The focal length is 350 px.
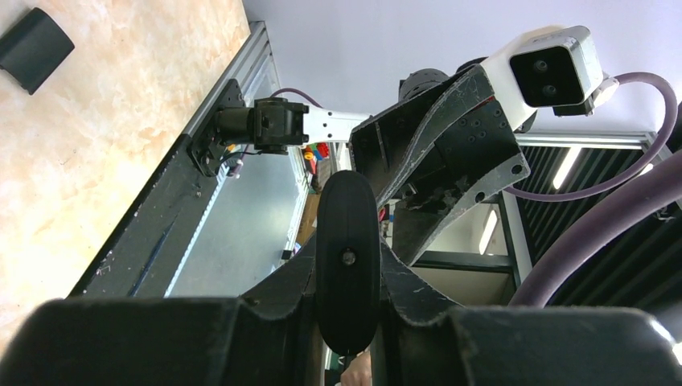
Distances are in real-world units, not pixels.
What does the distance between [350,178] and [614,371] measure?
0.059 metres

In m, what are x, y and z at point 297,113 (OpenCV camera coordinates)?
(-0.077, -0.124, 0.545)

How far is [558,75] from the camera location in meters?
0.214

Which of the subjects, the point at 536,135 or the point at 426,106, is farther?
the point at 536,135

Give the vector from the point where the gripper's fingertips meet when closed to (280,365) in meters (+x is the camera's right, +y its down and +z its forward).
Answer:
(-0.011, 0.008, -0.094)

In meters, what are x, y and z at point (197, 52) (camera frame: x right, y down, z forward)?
(-0.229, -0.216, 0.530)

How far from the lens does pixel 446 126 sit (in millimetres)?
224

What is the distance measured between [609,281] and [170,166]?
3.581 metres

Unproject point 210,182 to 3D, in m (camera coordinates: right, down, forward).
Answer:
(-0.227, -0.018, 0.576)

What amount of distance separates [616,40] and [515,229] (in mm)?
4338

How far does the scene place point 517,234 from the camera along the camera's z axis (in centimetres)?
458.3

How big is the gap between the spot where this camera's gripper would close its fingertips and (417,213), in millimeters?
109

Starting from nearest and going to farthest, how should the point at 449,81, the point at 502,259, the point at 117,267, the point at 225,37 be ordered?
the point at 449,81 < the point at 117,267 < the point at 225,37 < the point at 502,259

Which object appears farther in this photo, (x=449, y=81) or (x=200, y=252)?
(x=200, y=252)

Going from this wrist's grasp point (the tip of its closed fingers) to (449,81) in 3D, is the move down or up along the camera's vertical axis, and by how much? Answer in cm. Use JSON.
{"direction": "up", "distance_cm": 9.1}

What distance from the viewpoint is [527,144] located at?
3.013 ft

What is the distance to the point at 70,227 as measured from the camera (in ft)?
1.095

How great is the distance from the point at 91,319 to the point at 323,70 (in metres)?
0.865

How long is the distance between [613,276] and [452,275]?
5.938 ft

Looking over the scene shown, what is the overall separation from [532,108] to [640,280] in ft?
10.848

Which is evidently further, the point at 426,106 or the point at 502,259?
the point at 502,259

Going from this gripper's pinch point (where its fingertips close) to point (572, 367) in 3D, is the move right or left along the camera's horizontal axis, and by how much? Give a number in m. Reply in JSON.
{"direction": "right", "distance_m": 0.021}

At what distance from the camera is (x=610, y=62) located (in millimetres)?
742

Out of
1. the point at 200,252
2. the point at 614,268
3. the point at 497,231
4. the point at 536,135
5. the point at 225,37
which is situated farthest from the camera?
the point at 497,231

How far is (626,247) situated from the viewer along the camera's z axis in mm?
2811

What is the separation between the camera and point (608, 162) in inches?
113.29

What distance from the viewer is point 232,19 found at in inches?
25.16
